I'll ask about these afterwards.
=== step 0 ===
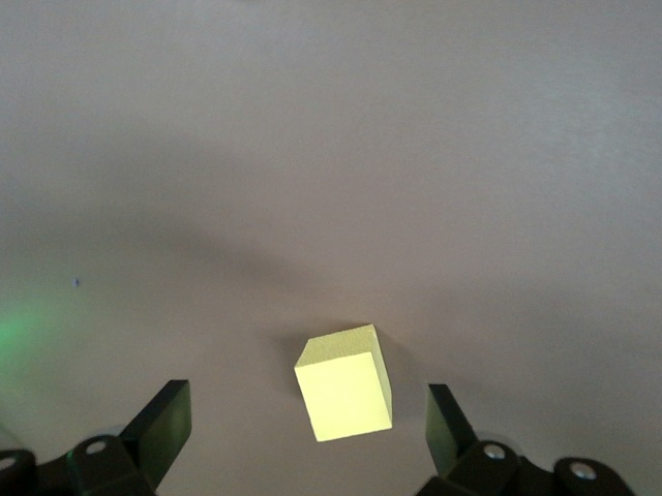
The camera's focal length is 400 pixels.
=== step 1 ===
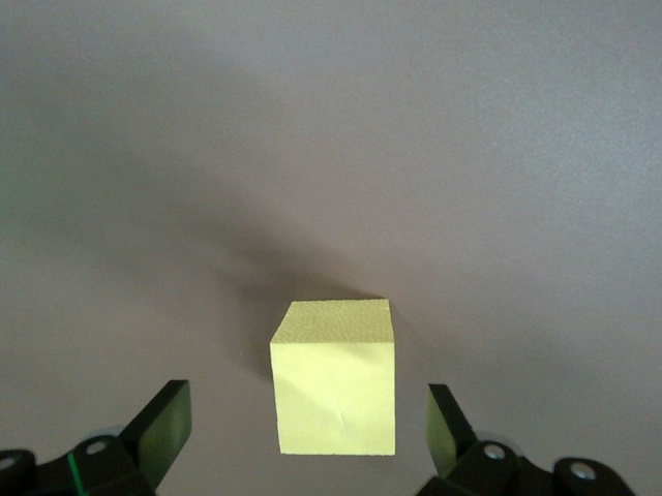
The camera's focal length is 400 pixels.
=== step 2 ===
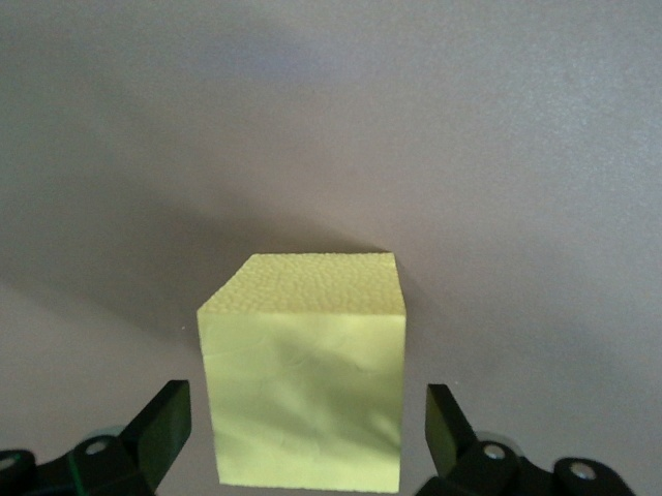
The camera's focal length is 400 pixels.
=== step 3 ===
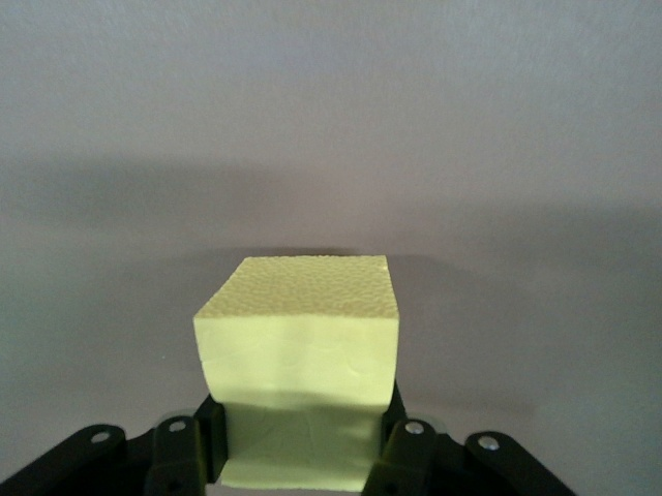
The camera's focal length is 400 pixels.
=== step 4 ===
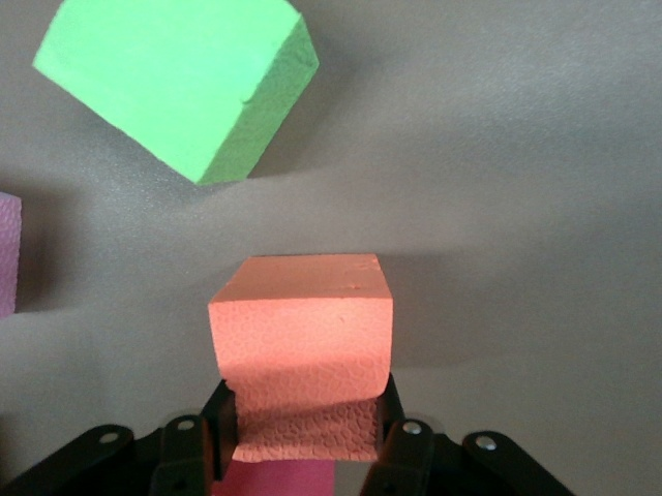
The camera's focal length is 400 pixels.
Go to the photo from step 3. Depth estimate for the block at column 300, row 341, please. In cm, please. 11.4 centimetres
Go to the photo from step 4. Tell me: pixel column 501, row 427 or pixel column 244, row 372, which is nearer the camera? pixel column 244, row 372
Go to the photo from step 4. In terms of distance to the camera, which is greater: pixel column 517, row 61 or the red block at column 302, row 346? pixel column 517, row 61
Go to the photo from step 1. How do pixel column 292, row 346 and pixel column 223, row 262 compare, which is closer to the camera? pixel column 292, row 346
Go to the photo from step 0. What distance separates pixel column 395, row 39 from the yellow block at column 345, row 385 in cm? 25.4 centimetres
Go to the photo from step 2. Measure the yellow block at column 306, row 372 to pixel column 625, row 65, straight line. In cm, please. 14.3 centimetres
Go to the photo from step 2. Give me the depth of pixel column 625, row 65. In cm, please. 13.1 centimetres
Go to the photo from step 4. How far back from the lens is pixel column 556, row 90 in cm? 17.0 centimetres
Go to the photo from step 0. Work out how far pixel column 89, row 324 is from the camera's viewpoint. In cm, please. 38.4 centimetres
